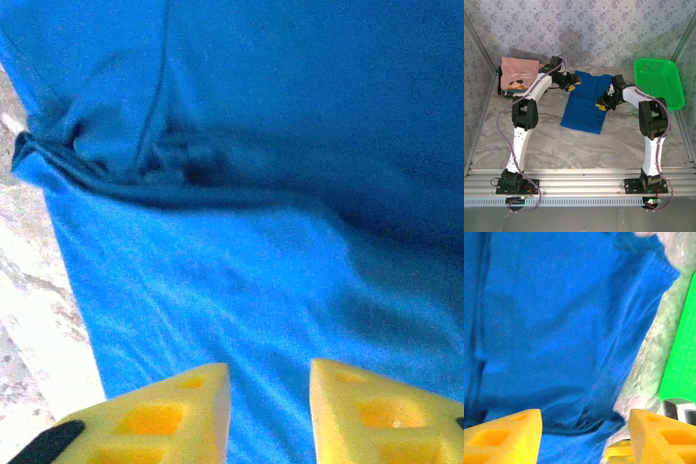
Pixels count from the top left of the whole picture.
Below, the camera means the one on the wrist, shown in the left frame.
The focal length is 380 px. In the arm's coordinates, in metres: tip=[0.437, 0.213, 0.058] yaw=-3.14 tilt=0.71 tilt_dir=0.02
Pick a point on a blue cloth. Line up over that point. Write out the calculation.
Blue cloth: pixel (294, 273)
Where the gripper would land: (331, 322)
Gap right in the image ≈ -0.012 m
Gap up in the image ≈ 0.014 m
Image right, in the arm's axes = (cos(yaw), sin(yaw)) = (cos(-3.14), sin(-3.14)) = (-1.000, -0.002)
Image up, in the arm's axes = (-sin(yaw), cos(yaw)) = (0.002, -1.000)
Move = gap right × image right + gap up × image up = -0.012 × (-1.000, -0.002) + 0.014 × (0.002, -1.000) = (0.012, -0.014) m
Target = tip + move = (0.437, 0.213) + (0.012, -0.014) = (0.449, 0.199) m
Distance to move = √(0.012² + (-0.014)²) = 0.018 m
Already lined up (within 0.02 m)? 0.018 < 0.02, so yes
